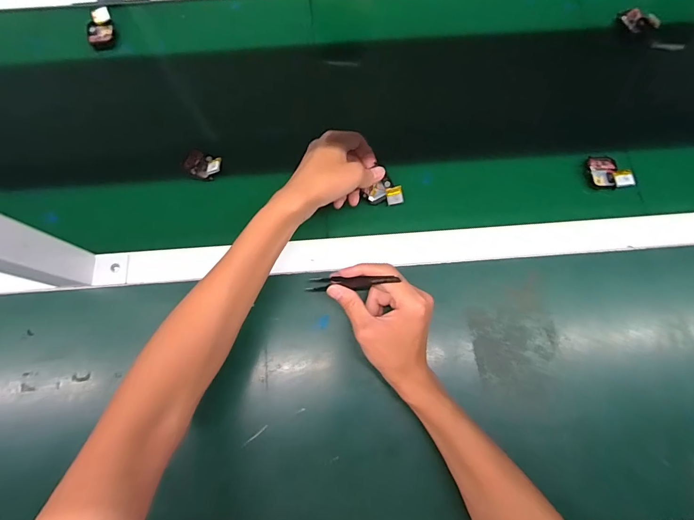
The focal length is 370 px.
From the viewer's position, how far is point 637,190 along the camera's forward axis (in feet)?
1.571

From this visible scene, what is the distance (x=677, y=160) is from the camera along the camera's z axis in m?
0.496

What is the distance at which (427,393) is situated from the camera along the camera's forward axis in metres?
0.361

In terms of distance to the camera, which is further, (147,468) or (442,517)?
(442,517)

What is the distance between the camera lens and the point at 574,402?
1.377 ft

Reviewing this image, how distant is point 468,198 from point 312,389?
0.303 m

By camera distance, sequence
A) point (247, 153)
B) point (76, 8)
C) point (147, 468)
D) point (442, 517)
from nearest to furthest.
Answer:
point (147, 468) < point (442, 517) < point (76, 8) < point (247, 153)

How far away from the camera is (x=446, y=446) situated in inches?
14.17

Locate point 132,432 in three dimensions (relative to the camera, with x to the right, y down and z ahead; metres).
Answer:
(-0.159, 0.128, 0.274)

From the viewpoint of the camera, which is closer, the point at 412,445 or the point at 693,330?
the point at 412,445

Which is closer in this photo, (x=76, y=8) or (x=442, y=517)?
(x=442, y=517)

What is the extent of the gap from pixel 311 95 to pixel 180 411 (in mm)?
773

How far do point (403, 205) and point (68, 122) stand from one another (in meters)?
0.501

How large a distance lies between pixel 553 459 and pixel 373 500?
0.677 feet

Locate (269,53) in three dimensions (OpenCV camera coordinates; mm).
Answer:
(-163, -435, 777)

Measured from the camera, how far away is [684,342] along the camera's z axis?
0.432 metres

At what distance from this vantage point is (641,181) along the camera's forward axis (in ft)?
1.592

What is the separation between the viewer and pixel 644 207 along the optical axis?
0.477 m

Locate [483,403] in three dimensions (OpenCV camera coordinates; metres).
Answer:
(0.152, 0.159, 0.409)

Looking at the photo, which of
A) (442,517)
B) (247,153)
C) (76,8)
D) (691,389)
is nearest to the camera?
(442,517)

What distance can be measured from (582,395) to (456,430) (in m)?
0.178

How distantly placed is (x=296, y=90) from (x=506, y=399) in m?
0.766

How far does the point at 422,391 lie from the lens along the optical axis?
0.362 metres
